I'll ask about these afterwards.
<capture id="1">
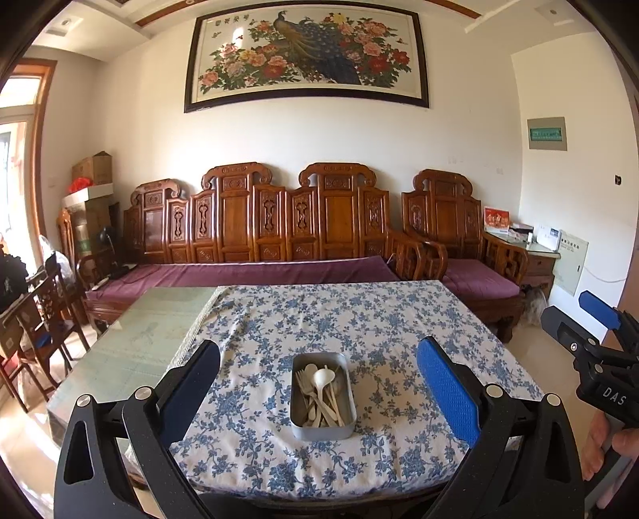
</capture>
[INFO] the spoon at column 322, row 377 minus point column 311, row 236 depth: -113 cm
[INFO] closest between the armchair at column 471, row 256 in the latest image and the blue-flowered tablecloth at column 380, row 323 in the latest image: the blue-flowered tablecloth
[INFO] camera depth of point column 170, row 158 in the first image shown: 149 cm
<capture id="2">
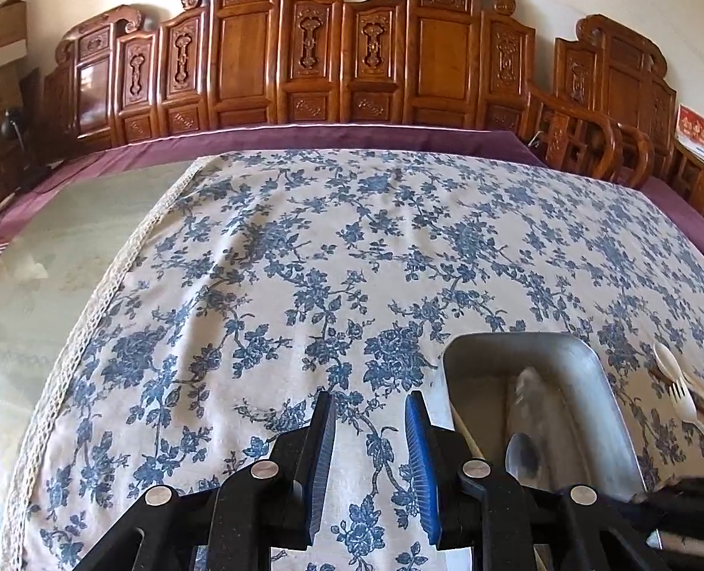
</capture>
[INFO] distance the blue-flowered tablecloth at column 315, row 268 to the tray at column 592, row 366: 27 cm
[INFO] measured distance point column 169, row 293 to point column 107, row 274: 11 cm
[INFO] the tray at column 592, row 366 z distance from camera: 21 cm
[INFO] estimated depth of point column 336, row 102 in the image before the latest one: 141 cm
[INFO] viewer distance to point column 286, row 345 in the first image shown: 66 cm
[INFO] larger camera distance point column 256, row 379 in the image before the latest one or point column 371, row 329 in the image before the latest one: point column 371, row 329 in the image before the latest one
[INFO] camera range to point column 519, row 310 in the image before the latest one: 118 cm
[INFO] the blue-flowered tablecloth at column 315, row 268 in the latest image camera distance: 36 cm
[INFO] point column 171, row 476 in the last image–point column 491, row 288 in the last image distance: 33 cm
